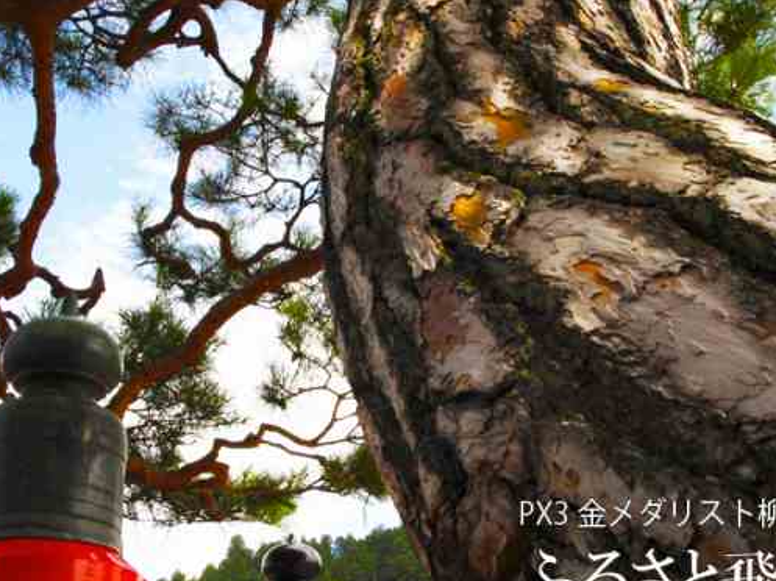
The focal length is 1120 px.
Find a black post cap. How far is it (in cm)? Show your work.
Location: (52, 441)
Opposite edges: (36, 534), (71, 316)
Size in the image = sqrt((71 - 36)^2 + (534 - 316)^2) = 221 px
Real size: about 39.0 cm
Depth = focal length * real size / size in the image = 1120 * 39.0 / 221 = 197.6 cm
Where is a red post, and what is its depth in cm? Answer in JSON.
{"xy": [39, 542], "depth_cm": 183.9}
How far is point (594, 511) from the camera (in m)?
1.284
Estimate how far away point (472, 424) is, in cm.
138.9
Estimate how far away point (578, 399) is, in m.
1.334
